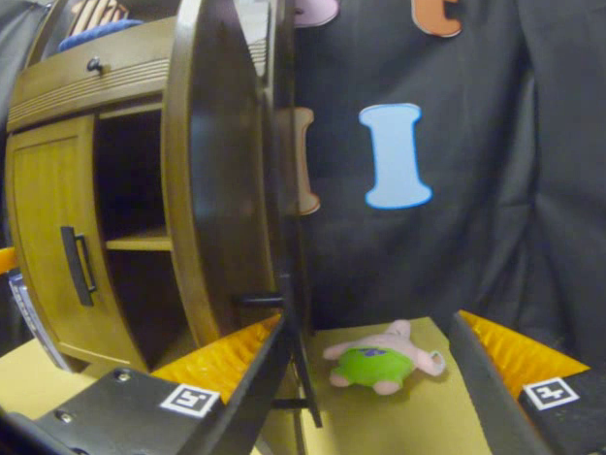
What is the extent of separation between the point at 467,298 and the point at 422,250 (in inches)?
9.53

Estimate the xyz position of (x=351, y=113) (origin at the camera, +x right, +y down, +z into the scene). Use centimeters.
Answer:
(11.5, -32.4, 72.0)

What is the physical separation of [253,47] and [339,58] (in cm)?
46.5

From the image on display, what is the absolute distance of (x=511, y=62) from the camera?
0.640 meters

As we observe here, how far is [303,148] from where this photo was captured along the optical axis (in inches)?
28.59

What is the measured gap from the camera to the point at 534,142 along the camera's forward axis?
26.59 inches

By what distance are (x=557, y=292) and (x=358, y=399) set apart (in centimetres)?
67.0

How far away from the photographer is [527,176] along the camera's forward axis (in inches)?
27.44

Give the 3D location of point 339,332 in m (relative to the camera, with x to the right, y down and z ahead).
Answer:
(0.087, 0.318, 0.783)

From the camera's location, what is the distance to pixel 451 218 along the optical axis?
74.1 cm

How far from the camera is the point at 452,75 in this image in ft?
2.242

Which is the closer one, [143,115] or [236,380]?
[236,380]

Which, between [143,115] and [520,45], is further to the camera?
[520,45]

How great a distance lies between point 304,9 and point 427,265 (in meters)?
0.891

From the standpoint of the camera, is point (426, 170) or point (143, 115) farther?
point (426, 170)

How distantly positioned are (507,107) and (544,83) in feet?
0.524

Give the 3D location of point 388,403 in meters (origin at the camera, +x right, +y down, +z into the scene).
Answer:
(0.131, 0.364, 0.462)

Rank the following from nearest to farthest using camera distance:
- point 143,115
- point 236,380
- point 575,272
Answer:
1. point 236,380
2. point 143,115
3. point 575,272

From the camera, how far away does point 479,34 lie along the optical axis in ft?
2.165

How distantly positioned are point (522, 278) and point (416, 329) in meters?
0.410

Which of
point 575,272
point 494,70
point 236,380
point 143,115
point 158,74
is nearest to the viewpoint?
point 236,380

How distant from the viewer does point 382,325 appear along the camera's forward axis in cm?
79.3

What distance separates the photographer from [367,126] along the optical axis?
2.365 ft
